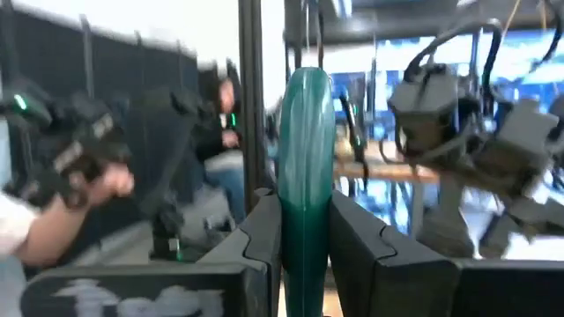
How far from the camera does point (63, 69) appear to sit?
1657 millimetres

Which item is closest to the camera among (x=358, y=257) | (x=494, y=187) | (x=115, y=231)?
(x=358, y=257)

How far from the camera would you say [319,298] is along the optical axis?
9.6cm

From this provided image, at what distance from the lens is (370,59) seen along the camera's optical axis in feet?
11.809

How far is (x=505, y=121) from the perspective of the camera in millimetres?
257

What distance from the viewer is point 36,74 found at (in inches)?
59.88

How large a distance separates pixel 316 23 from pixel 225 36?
4.201ft

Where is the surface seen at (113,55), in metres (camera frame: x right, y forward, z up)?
(-1.141, 1.949, 0.684)

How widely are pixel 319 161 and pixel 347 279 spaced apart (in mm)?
35

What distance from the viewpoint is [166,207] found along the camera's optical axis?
0.654m

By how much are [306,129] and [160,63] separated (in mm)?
2546

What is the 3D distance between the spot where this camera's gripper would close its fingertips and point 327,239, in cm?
1.9

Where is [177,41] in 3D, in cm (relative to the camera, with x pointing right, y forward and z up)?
(-87.6, 244.2, 97.4)

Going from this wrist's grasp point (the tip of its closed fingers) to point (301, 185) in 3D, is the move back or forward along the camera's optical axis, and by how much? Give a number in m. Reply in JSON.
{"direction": "back", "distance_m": 0.017}

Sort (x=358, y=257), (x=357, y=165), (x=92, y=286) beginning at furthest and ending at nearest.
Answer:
1. (x=357, y=165)
2. (x=358, y=257)
3. (x=92, y=286)

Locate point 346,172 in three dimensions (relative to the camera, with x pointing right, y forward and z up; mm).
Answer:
(338, 1463, -82)

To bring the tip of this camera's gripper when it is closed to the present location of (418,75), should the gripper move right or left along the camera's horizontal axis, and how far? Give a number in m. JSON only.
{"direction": "right", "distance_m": 0.128}

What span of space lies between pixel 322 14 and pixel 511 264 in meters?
3.925

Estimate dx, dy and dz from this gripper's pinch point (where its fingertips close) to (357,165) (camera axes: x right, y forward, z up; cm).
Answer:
(38.5, 136.8, -3.3)

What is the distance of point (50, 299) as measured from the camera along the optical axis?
1.35 inches

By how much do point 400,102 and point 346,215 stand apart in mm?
230

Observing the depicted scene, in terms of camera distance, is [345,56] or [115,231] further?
[345,56]

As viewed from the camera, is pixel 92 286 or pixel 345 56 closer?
pixel 92 286

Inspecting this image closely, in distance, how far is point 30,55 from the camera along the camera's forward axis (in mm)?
1483

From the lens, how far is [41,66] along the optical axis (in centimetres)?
154.0

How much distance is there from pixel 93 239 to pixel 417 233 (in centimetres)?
248.1

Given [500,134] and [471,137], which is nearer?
[500,134]
